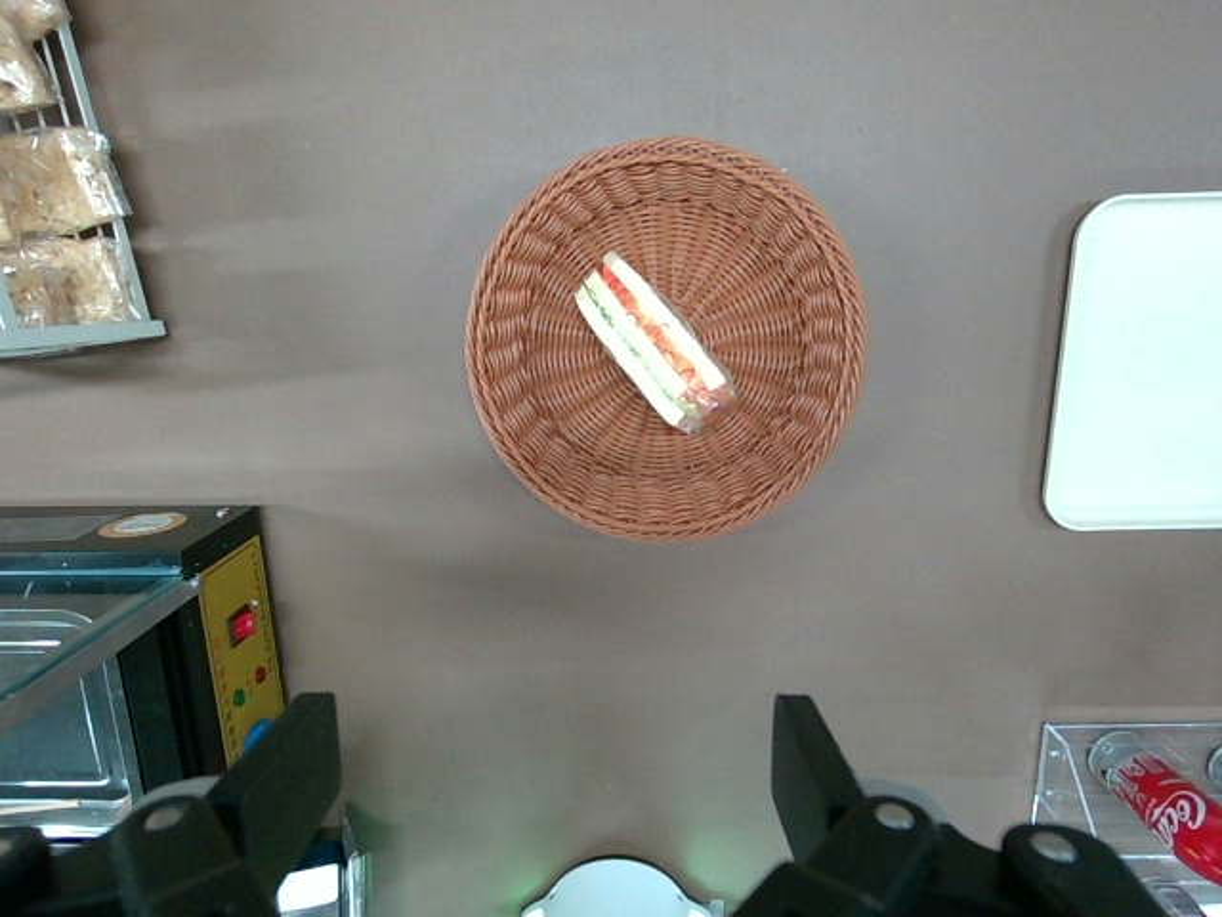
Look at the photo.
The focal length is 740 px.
[request] One statement says the tray @ (x=1146, y=365) is right of the image centre; another says it is left. Which should be accepted, the second or the first?
[reply] the first
[request] If only a small patch of counter is free, is the basket @ (x=537, y=423) the worse one to put there rather than the sandwich?
[reply] yes
[request] Is the tray @ (x=1146, y=365) more or less of a hazard to an arm working on the right side of the view than to one on the left?
[reply] more
